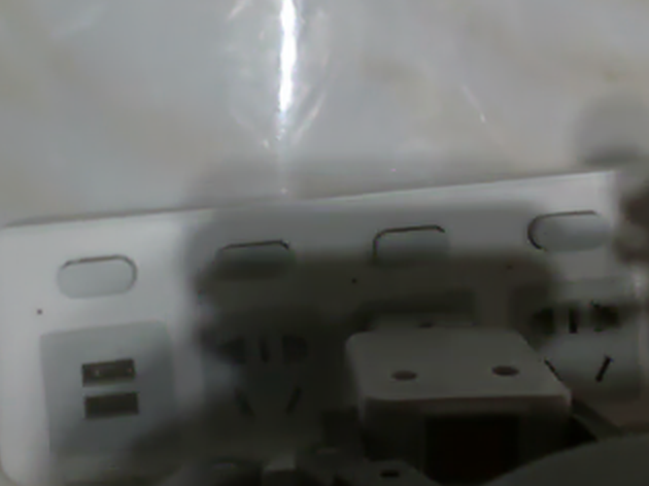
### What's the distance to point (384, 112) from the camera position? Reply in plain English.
The depth of point (384, 112) is 273mm.

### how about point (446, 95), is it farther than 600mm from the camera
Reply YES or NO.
NO.

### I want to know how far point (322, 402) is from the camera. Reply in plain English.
The distance between the lens and point (322, 402) is 248mm.

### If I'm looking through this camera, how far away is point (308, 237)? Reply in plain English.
The distance between the camera and point (308, 237) comes out to 243mm.

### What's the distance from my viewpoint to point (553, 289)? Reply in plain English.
Seen from the camera, point (553, 289) lies at a depth of 250mm.

